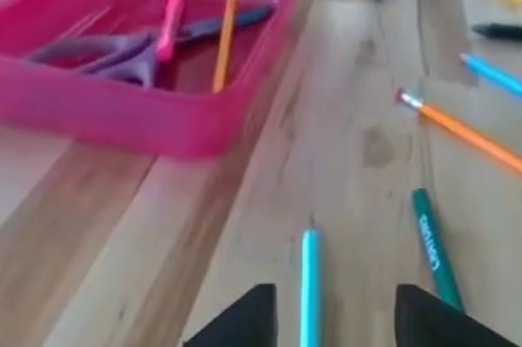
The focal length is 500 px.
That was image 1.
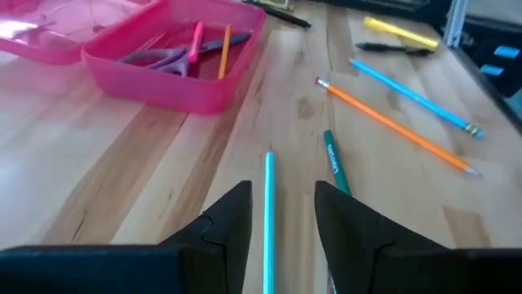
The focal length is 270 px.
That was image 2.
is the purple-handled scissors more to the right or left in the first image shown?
left

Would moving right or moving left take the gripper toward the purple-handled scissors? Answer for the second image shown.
left

